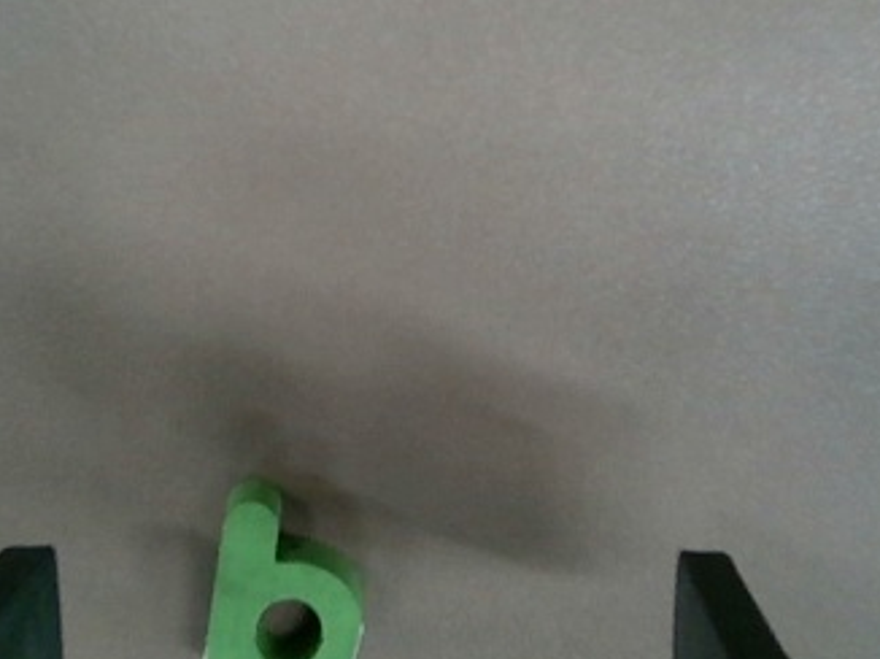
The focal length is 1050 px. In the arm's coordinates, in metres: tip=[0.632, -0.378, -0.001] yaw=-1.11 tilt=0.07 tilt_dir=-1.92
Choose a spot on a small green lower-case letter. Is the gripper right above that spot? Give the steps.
Small green lower-case letter: at (271, 573)
Going straight down, the gripper lands at: (366, 609)
Offset right in the picture ≈ -0.015 m
Offset up in the picture ≈ 0.008 m
Picture right, in the arm's axes = (cos(yaw), sin(yaw)) = (cos(-1.11), sin(-1.11)) = (0.445, -0.896)
Picture up, in the arm's axes = (-sin(yaw), cos(yaw)) = (0.896, 0.445)
Move = offset right * picture right + offset up * picture up = -0.015 * (0.445, -0.896) + 0.008 * (0.896, 0.445) = (0.000, 0.017) m
Goal = tip + move = (0.632, -0.378) + (0.000, 0.017) = (0.632, -0.361) m
Distance to move = sqrt(0.000^2 + 0.017^2) = 0.017 m
Lined up (within 0.02 m)? 0.017 < 0.02, so yes
